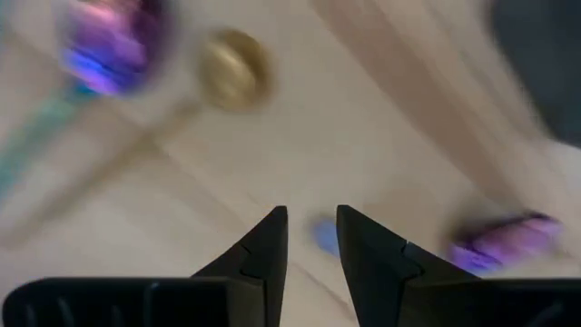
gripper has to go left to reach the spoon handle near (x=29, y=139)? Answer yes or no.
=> Yes
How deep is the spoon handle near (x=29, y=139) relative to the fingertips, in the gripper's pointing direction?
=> 47 millimetres
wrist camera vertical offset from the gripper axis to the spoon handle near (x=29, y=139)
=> Up 15 millimetres
